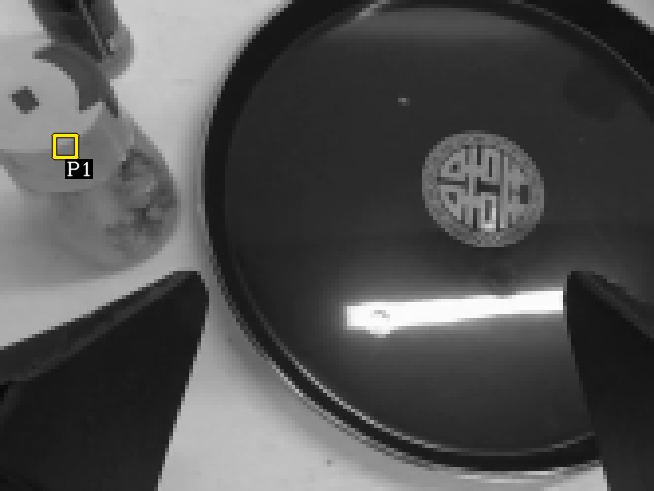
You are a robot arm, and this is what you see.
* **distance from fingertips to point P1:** 133 mm
